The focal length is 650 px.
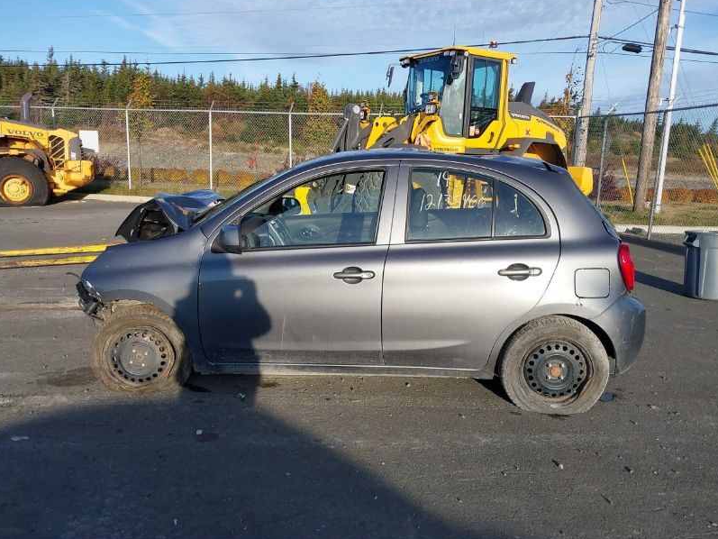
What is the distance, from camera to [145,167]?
85.5ft

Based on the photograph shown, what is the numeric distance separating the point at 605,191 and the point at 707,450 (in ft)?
59.7

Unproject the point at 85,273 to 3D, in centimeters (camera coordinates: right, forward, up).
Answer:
(-206, 492, -3)

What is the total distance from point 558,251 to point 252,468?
2.50 meters

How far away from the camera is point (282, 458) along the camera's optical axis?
4.00 meters

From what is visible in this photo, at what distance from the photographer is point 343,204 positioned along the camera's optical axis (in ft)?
15.8

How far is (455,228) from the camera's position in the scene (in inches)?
183

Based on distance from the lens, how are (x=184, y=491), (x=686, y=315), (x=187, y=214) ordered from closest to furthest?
(x=184, y=491), (x=187, y=214), (x=686, y=315)

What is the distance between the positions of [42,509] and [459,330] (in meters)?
2.75

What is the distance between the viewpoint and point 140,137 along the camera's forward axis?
75.9 feet

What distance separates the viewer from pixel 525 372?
470cm

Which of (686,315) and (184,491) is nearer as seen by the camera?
(184,491)

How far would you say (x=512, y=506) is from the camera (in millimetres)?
3520

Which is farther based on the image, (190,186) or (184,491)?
(190,186)

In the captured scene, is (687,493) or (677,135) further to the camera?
(677,135)

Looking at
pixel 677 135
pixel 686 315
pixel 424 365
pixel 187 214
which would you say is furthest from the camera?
pixel 677 135

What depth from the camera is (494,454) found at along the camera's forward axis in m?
4.10

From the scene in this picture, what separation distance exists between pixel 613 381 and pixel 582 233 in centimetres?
154

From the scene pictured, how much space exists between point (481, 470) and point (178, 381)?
235 cm

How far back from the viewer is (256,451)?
4.08 m

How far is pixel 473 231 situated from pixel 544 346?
3.18ft

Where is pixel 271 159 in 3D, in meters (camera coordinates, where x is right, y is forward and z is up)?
(-3.21, 24.02, 4.05)

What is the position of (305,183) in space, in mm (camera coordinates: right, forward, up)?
(-388, 4774, 628)
